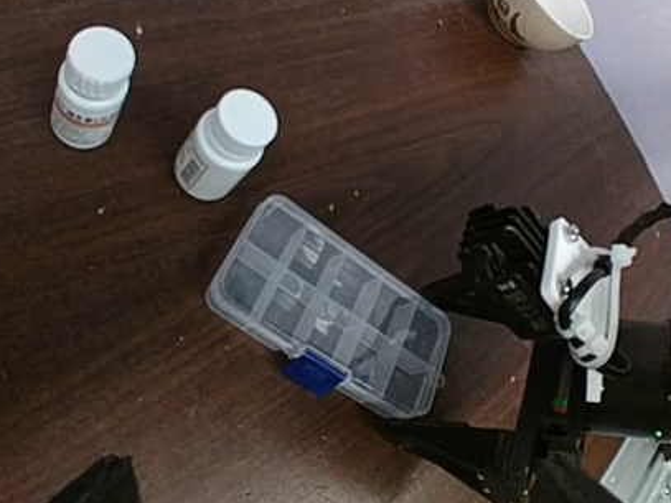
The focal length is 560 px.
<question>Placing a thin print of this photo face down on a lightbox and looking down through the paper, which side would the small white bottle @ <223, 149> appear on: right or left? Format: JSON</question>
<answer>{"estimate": "right"}</answer>
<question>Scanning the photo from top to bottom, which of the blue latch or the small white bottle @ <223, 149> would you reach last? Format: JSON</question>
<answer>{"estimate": "the blue latch"}</answer>
